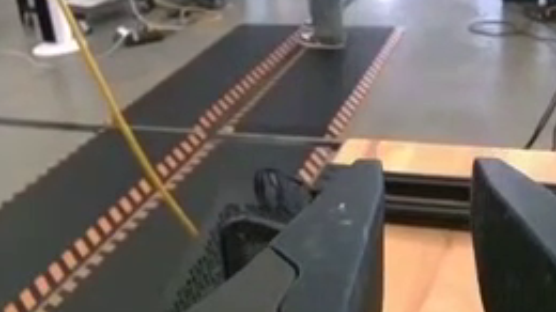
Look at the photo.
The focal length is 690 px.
Need depth of pixel (242, 133) from the camera. Use feet. Answer: about 9.6ft
depth of pixel (18, 99)
Use feet. Answer: about 11.4ft
From the camera, how far is pixel (514, 88) in feet? Answer: about 9.9ft
For my depth test, please say which of pixel (426, 82) and pixel (294, 234) is the farther object. Answer: pixel (426, 82)
What distance separates pixel (18, 99) from pixel (514, 88) in feet? Answer: about 7.7ft
What's the spatial distance between pixel (366, 229) and pixel (471, 7) in feet? Answer: about 14.0ft
How much distance separates the camera from pixel (366, 229) in feet? Answer: about 0.3ft
